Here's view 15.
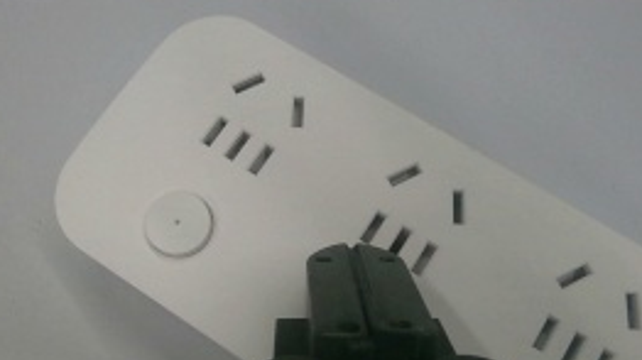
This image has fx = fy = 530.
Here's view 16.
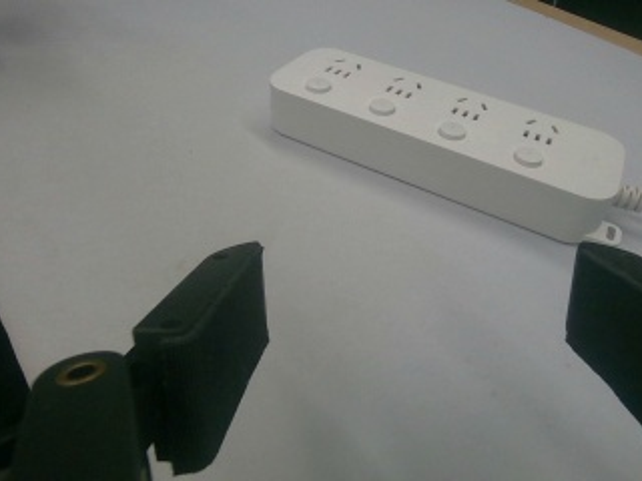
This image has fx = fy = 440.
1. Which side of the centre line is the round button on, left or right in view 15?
Left.
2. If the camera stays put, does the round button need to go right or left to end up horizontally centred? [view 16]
Left.
